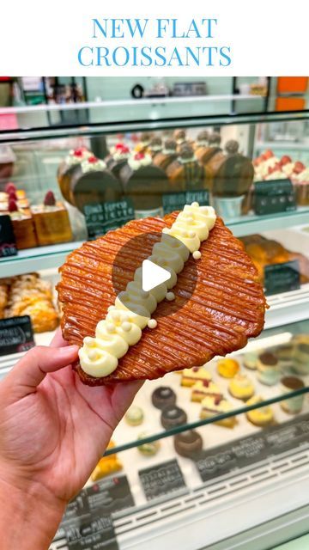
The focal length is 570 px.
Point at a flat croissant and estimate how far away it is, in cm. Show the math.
Pixel: (179, 319)
Opposite edges: (59, 300), (265, 303)
Span in the image = √((265 − 59)² + (303 − 300)²) = 206 px
Physical span ≈ 16.3 cm
Distance from the camera = focal length × physical span ÷ span in the image = 570 × 16.3 ÷ 206 = 45.1 cm
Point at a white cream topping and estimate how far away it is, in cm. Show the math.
Pixel: (141, 301)
Opposite edges: (87, 373), (208, 206)
Span in the image = √((208 − 87)² + (373 − 206)²) = 206 px
Physical span ≈ 15.7 cm
Distance from the camera = focal length × physical span ÷ span in the image = 570 × 15.7 ÷ 206 = 43.4 cm
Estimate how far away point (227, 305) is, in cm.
44.7
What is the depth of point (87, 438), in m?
0.480
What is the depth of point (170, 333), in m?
0.435
